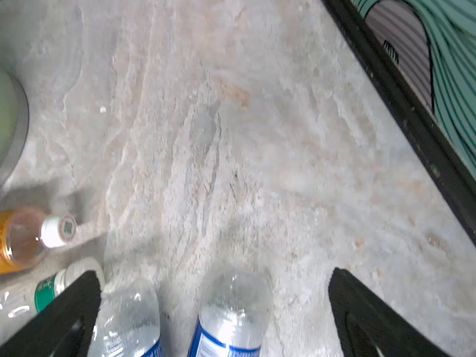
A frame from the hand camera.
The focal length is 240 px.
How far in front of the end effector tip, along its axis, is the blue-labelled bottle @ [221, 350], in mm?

roughly 37 mm

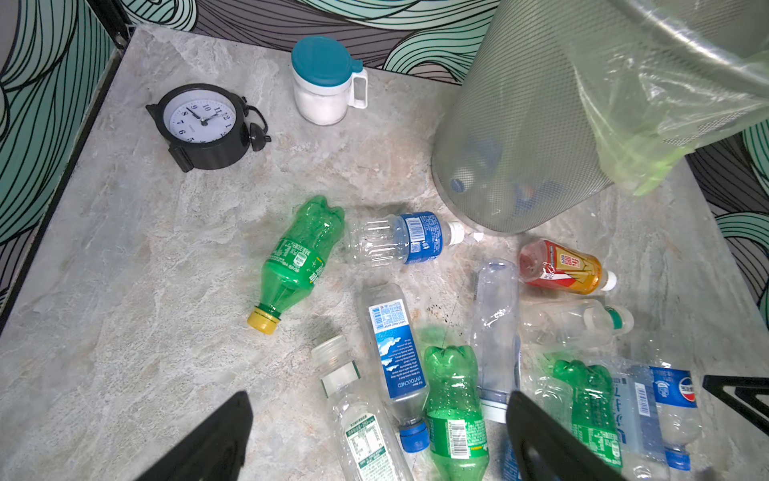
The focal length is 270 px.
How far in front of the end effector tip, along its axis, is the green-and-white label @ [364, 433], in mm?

roughly 92 mm

